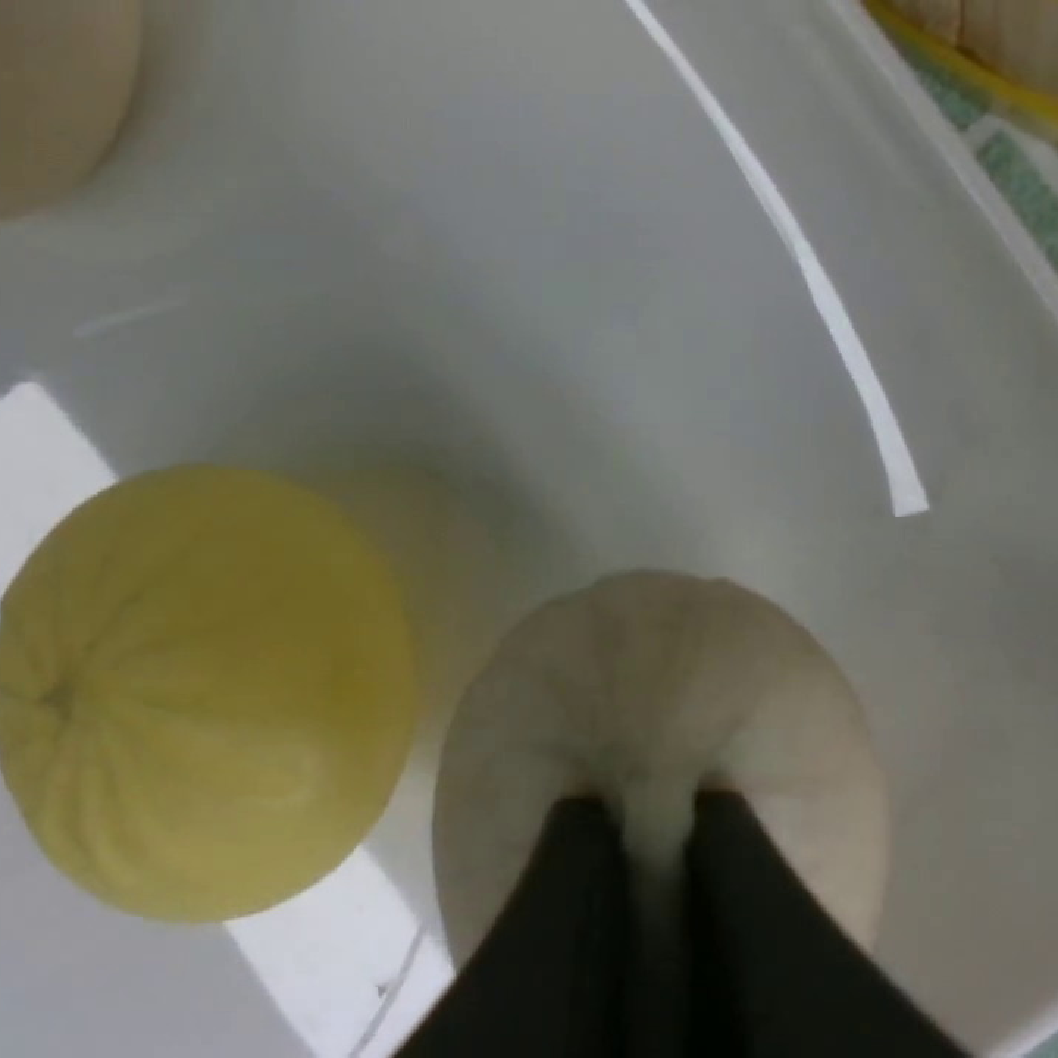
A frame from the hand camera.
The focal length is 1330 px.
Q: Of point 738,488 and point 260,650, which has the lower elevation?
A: point 738,488
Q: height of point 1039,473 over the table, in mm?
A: 17
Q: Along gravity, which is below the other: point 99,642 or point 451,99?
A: point 451,99
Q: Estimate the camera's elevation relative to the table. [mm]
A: 165
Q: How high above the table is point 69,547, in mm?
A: 28
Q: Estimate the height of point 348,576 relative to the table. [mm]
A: 20
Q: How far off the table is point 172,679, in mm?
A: 39
